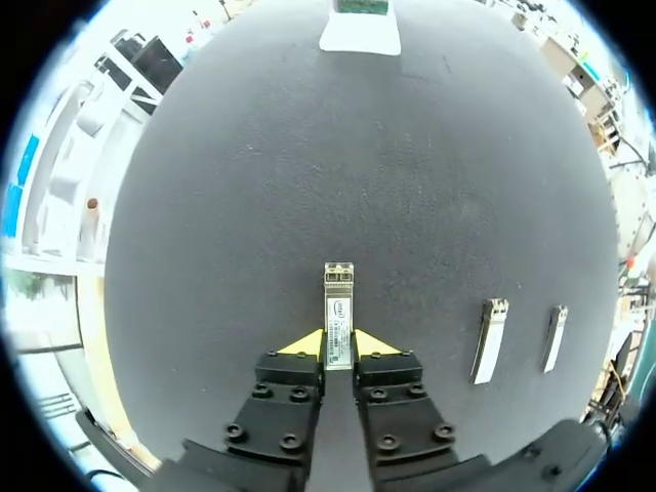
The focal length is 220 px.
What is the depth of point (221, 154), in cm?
13.2
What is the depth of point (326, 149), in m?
0.13
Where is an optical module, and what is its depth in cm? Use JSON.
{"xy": [338, 319], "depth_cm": 10.9}
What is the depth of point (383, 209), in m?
0.12
